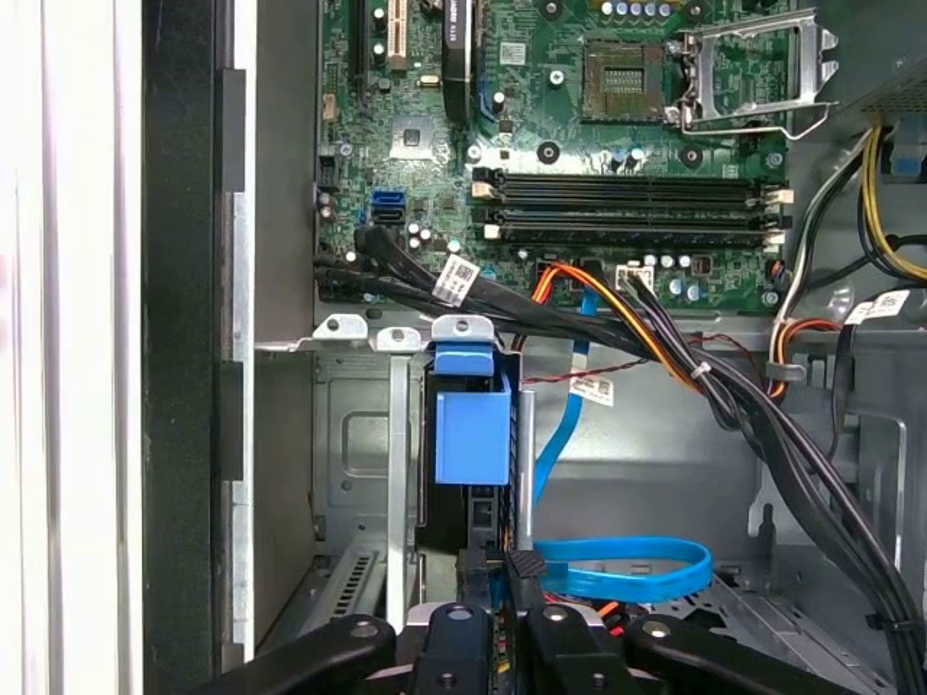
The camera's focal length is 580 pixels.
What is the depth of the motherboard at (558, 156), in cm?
30.1
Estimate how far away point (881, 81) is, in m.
0.24
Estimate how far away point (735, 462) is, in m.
0.32
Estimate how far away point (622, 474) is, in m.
0.32
